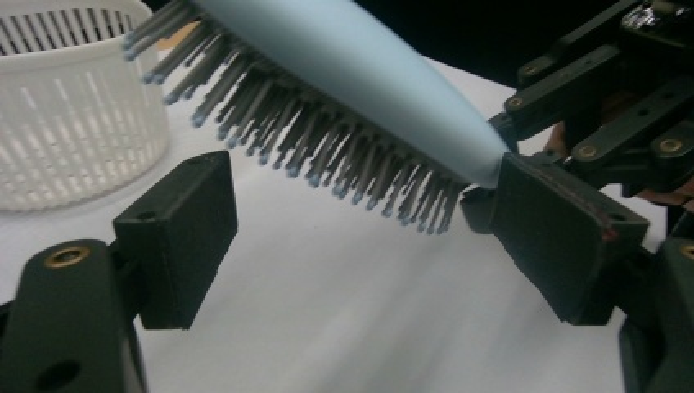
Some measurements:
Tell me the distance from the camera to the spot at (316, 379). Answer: approx. 16.7 cm
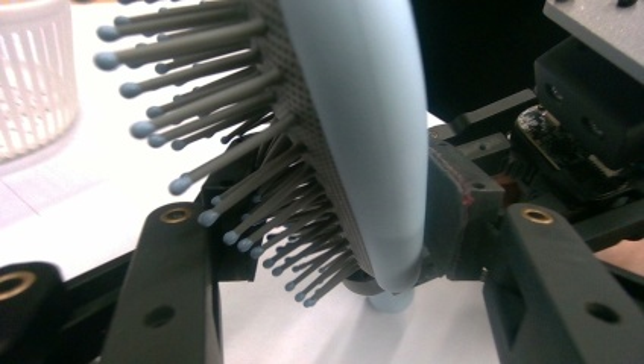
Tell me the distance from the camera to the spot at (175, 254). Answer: approx. 6.5 cm
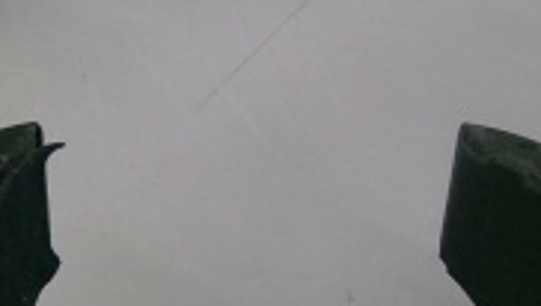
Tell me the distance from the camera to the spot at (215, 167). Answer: approx. 18.9 cm
